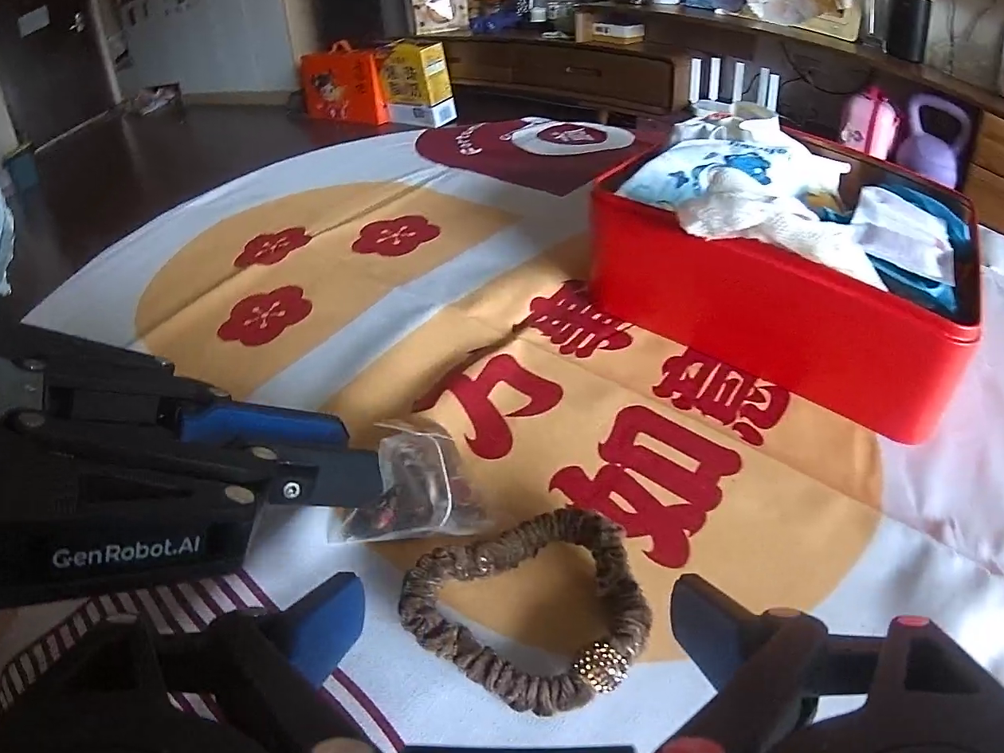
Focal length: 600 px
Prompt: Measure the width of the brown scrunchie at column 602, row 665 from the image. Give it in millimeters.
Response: Something like 63 mm.

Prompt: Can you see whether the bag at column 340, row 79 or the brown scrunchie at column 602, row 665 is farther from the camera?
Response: Probably the bag.

